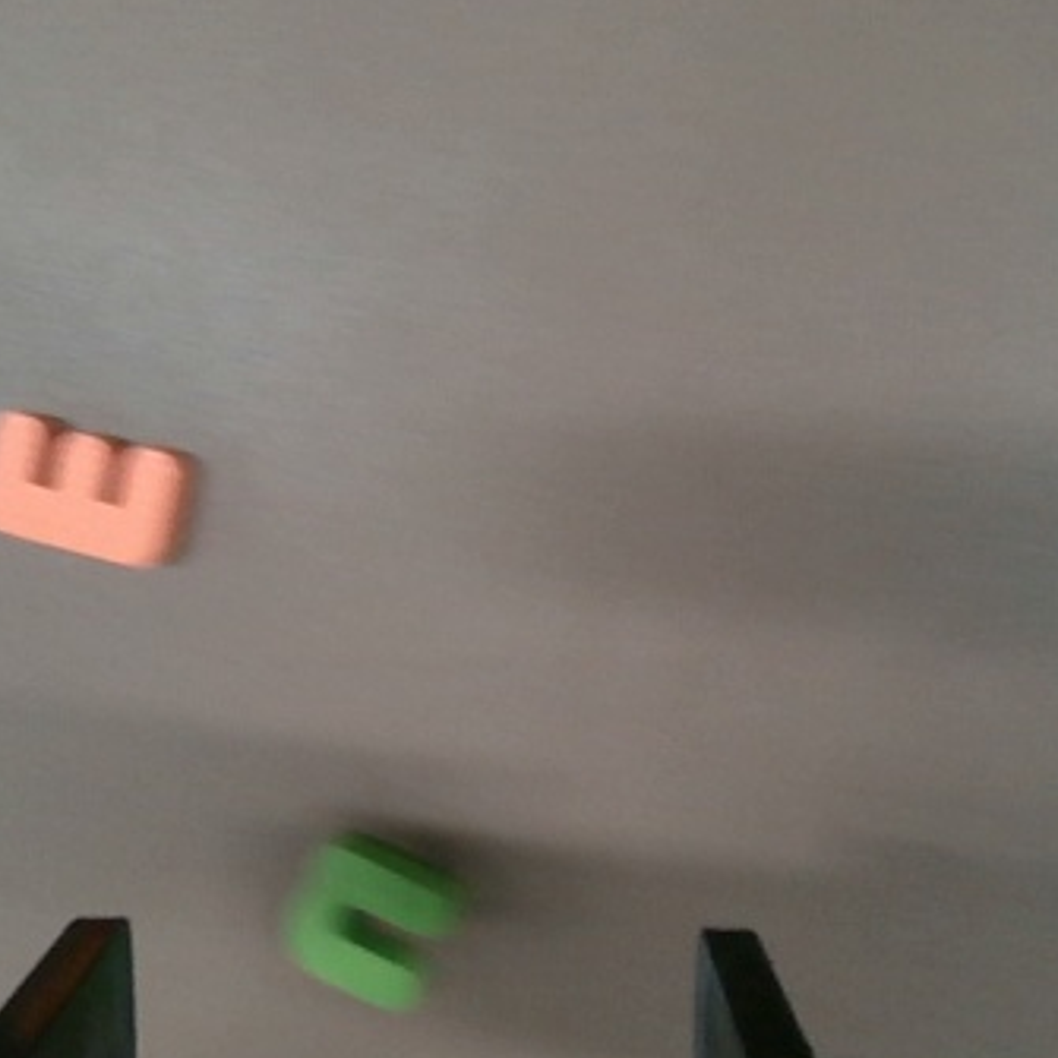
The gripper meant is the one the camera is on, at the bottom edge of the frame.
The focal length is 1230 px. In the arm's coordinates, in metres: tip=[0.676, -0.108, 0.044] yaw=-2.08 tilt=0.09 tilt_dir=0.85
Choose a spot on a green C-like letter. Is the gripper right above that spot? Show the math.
Green C-like letter: pixel (367, 917)
Spot straight below the gripper: (447, 902)
Offset right in the picture ≈ -0.015 m
Offset up in the picture ≈ -0.006 m
Picture right, in the arm's axes = (cos(yaw), sin(yaw)) = (cos(-2.08), sin(-2.08)) = (-0.487, -0.873)
Picture up, in the arm's axes = (-sin(yaw), cos(yaw)) = (0.873, -0.487)
Move = offset right × picture right + offset up × picture up = -0.015 × (-0.487, -0.873) + (-0.006) × (0.873, -0.487) = (0.002, 0.016) m
Goal = tip + move = (0.676, -0.108) + (0.002, 0.016) = (0.678, -0.092) m
Distance to move = √(0.002² + 0.016²) = 0.016 m
Lined up (within 0.02 m)? 0.016 < 0.02, so yes
